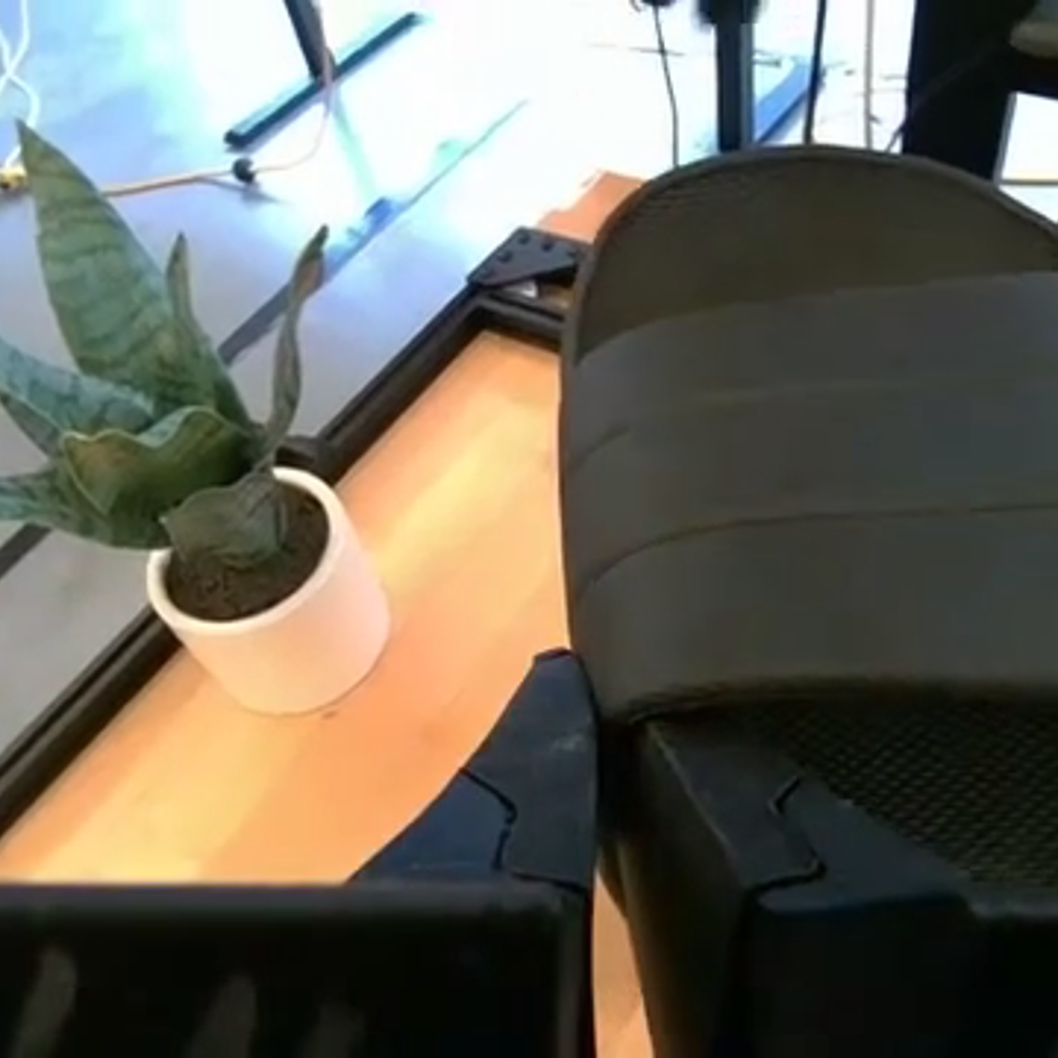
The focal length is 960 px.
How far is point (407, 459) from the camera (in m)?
0.551
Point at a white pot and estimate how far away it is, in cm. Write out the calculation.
Pixel: (286, 656)
Edges: (198, 659), (361, 547)
Size in the image = √((361 - 198)² + (659 - 547)²) = 198 px
True size ≈ 8.8 cm
Distance = focal length · true size / size in the image = 960 · 8.8 / 198 = 42.7 cm
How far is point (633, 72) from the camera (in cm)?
276.9
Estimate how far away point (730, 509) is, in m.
0.109
